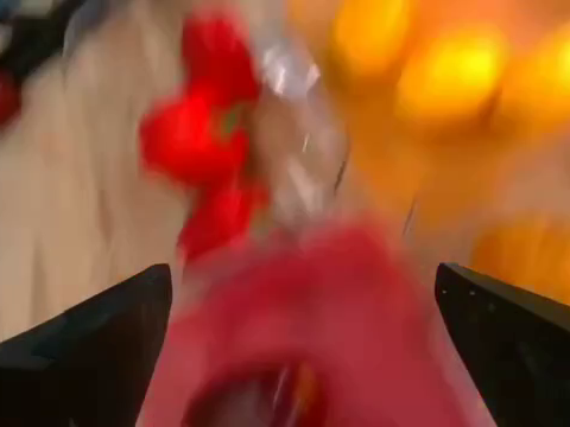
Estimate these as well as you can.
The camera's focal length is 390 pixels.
1. Sideways move to line up with the red pepper at (214, 46), please. [millimeters] Return JSON. Positive means left.
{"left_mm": 57}
2. For pointing straight at the red pepper at (214, 46), is the needed shift up or down in the camera frame? Return JSON.
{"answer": "up"}
3. Estimate the camera's range to the red pepper at (214, 46). [millimeters] Return JSON.
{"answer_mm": 288}
